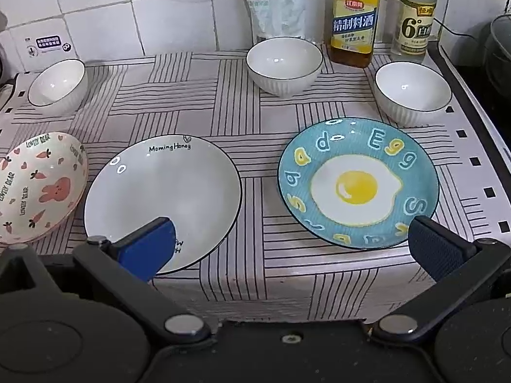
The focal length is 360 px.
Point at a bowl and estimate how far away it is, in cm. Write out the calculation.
Location: (283, 65)
Edge pixels: (247, 67), (320, 67)
Size in pixels = 320 - 247 = 73 px
Actual size ~ 11.7 cm
Distance = focal length * actual size / size in pixels = 360 * 11.7 / 73 = 57.7 cm
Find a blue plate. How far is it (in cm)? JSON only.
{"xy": [356, 180], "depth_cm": 46.5}
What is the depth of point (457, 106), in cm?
57.3
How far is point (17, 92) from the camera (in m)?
0.606
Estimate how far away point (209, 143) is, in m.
0.472
